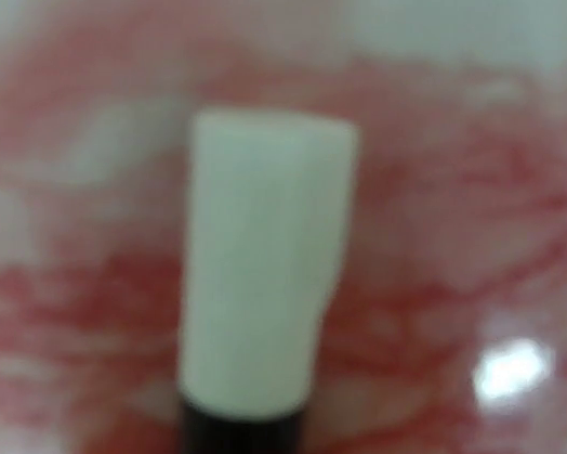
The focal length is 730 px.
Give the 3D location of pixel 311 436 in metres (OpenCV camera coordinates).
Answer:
(0.004, 0.028, 0.093)

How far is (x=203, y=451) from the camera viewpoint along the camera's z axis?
0.08 m

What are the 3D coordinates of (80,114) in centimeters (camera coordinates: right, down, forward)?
(-2.4, -1.3, 8.2)

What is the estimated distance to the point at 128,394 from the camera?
92mm

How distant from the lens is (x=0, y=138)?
0.273 ft

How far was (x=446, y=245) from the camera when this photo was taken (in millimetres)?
86

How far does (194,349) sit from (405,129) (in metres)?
0.03

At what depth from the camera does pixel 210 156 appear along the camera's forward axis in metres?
0.07

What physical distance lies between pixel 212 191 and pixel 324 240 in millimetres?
13

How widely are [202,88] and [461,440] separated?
0.187 ft

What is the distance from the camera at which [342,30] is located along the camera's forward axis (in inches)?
3.13

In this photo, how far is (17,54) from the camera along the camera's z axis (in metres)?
0.08

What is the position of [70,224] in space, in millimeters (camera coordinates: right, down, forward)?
(-26, 0, 86)

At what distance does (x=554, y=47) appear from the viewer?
79 millimetres

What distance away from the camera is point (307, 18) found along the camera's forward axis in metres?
0.08

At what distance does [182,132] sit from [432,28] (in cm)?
3.1

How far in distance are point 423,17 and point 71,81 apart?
0.04 metres
